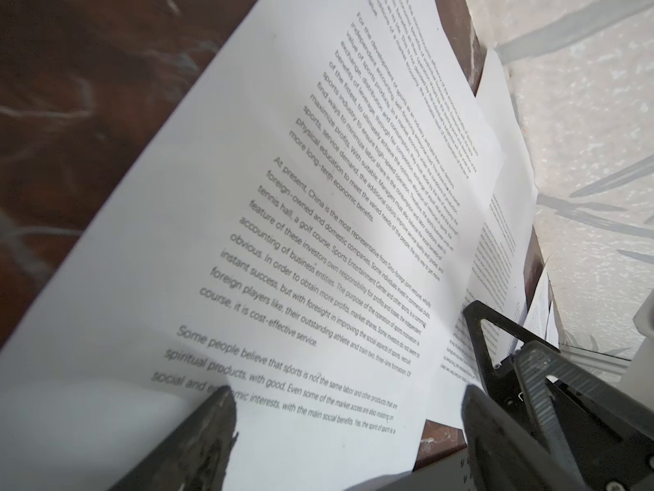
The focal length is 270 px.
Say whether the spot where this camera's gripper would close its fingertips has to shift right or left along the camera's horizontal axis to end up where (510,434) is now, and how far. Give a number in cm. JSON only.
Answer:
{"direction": "right", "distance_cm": 4.1}

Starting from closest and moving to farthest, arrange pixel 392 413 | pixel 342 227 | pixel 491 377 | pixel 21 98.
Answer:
pixel 21 98 → pixel 342 227 → pixel 392 413 → pixel 491 377

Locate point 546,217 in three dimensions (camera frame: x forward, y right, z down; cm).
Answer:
(39.4, 33.4, -3.9)

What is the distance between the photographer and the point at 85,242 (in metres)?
0.077

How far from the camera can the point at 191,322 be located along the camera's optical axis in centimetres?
9.4

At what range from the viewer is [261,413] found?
0.367 ft

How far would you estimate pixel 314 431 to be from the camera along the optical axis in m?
0.130

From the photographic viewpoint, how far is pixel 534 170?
339 millimetres

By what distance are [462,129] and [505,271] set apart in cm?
17.1

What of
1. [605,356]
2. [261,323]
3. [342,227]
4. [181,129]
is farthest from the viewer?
[605,356]

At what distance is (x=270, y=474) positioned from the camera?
0.116 metres

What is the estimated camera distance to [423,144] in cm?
17.7

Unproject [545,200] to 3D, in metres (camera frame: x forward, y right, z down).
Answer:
(0.370, 0.312, -0.060)

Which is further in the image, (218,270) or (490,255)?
(490,255)

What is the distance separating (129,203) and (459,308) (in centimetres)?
22.8

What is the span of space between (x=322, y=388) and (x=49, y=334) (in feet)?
0.323

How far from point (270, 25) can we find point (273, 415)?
14.4cm

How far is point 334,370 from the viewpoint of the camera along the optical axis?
0.136 m

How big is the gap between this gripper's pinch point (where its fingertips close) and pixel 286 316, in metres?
0.039

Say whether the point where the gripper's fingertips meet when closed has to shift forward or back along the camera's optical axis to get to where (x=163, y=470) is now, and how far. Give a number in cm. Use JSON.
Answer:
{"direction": "back", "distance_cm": 3.0}

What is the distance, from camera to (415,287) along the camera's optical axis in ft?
0.591

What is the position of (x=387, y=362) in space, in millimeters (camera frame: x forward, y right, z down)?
(164, 37, 66)

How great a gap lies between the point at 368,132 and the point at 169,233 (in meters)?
0.104

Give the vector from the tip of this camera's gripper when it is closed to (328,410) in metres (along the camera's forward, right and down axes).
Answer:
(0.041, -0.005, 0.024)

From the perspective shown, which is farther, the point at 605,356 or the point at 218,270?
the point at 605,356

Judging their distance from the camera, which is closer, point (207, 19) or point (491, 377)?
point (207, 19)
